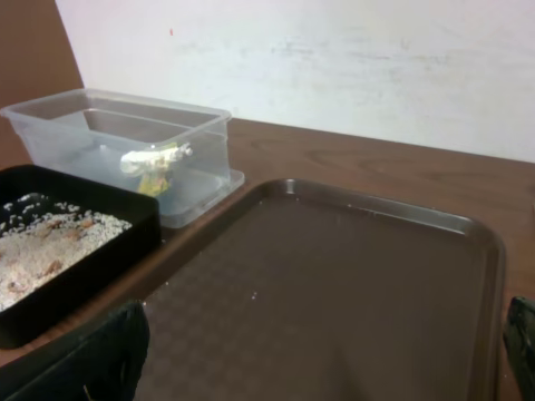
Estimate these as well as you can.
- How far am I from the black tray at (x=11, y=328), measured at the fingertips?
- 30.5 centimetres
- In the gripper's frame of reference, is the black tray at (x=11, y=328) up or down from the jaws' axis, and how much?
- 13.4 centimetres down
